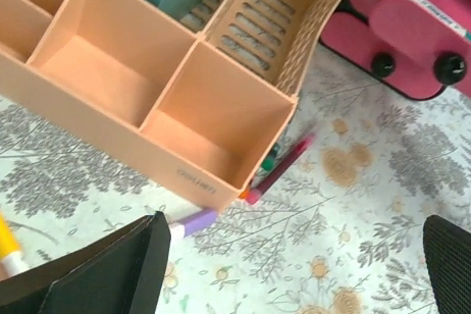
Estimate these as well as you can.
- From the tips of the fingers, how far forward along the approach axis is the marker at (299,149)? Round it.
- 20 cm.
